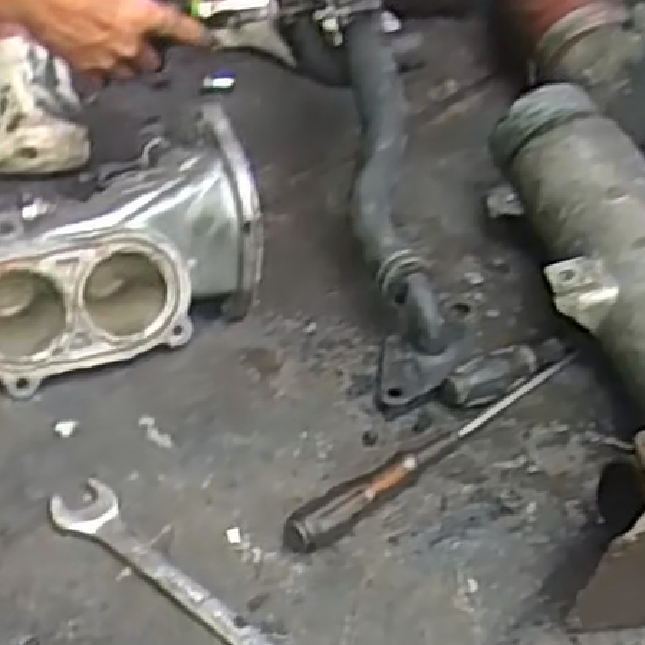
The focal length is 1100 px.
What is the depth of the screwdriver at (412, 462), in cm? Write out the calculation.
Edges: (284, 528), (573, 360)
Physical size across the view: about 22.9 cm
Size in the image = sqrt((573 - 284)^2 + (528 - 360)^2) = 334 px
Distance from the camera = focal length * physical size / size in the image = 1100 * 22.9 / 334 = 75.4 cm
